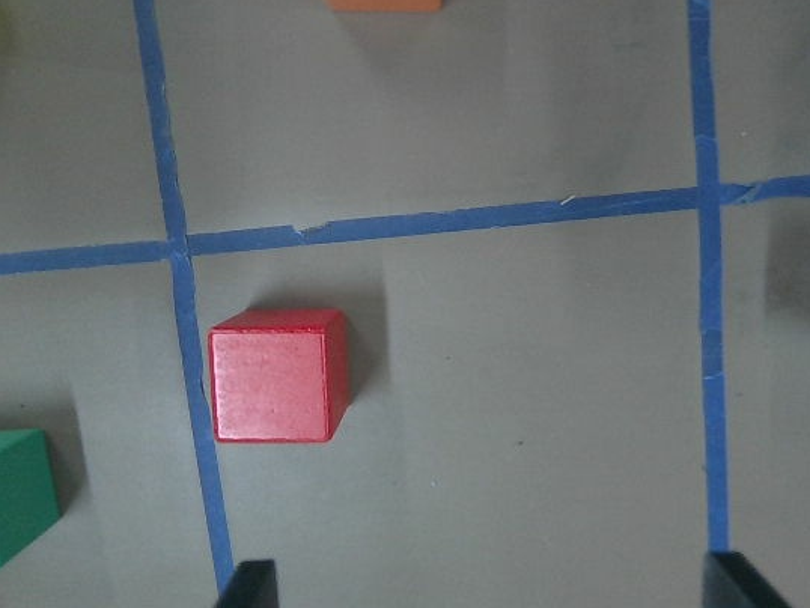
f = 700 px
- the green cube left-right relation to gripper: left
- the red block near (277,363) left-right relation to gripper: left
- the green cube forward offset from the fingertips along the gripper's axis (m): 0.146
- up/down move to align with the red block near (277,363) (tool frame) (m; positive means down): -0.029
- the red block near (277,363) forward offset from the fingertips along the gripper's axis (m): 0.127
